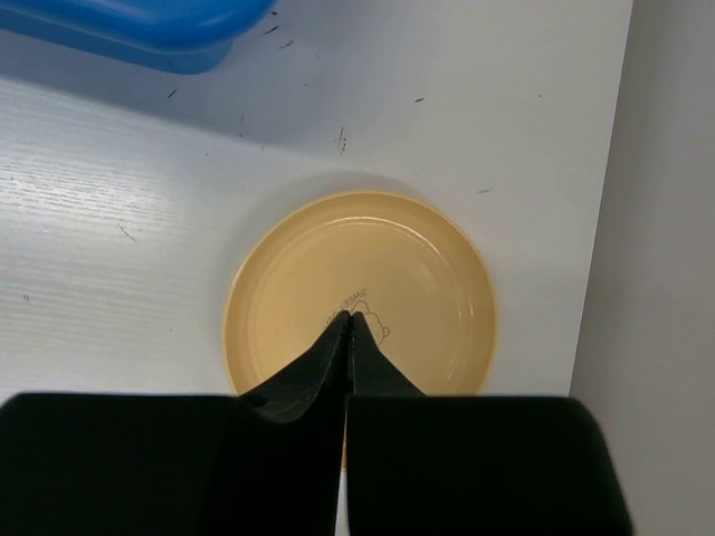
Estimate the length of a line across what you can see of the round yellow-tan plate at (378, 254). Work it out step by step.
Real span ≈ 19.2 cm
Edge pixels: (232, 291), (492, 293)
Span in the image = sqrt((492 - 232)^2 + (293 - 291)^2) = 260 px
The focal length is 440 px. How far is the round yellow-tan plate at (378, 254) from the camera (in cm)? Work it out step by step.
Depth = focal length * real span / span in the image = 440 * 19.2 / 260 = 32.5 cm
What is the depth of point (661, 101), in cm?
36.4
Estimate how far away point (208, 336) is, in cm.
30.3
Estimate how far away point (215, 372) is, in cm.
30.5
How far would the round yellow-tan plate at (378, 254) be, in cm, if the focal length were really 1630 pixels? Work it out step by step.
Depth = focal length * real span / span in the image = 1630 * 19.2 / 260 = 120.4 cm
